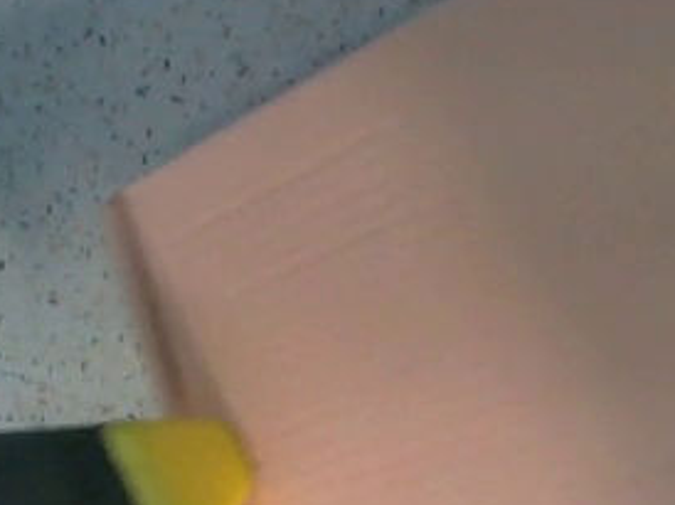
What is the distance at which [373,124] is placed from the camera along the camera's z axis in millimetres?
190

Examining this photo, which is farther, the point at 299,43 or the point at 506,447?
the point at 299,43

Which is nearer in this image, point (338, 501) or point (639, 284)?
point (639, 284)

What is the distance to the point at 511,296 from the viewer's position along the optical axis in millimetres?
176

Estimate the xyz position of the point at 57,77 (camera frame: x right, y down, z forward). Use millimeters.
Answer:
(-81, -50, 281)

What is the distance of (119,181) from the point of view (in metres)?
0.269

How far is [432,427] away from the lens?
18.3cm

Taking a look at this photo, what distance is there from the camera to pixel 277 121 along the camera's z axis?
20.1 cm

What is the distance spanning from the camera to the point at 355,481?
0.188 meters

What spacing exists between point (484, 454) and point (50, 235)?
0.157 metres

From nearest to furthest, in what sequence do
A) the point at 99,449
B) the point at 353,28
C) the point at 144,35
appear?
the point at 99,449, the point at 353,28, the point at 144,35

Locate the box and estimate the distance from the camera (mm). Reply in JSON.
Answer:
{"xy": [592, 259], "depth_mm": 170}

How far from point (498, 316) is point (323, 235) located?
1.54 inches

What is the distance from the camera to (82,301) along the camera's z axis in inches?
10.71

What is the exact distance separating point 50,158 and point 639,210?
176 millimetres

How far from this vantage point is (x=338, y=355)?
19.2cm

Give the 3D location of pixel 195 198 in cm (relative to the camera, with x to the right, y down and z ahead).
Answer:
(-3.0, -1.1, 20.7)

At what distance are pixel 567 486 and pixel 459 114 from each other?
0.226 feet
